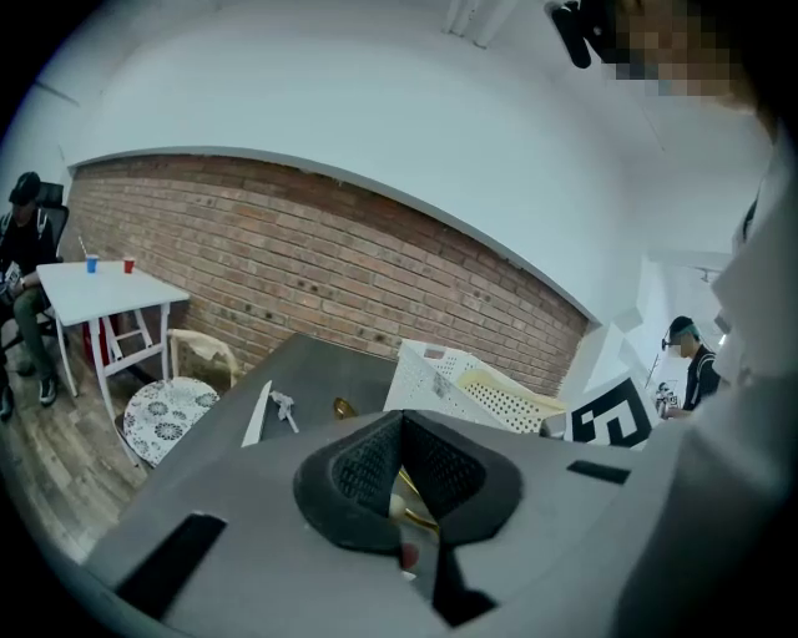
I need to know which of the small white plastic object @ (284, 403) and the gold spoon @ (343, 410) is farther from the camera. the gold spoon
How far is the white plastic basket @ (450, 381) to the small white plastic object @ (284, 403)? 33.5 cm
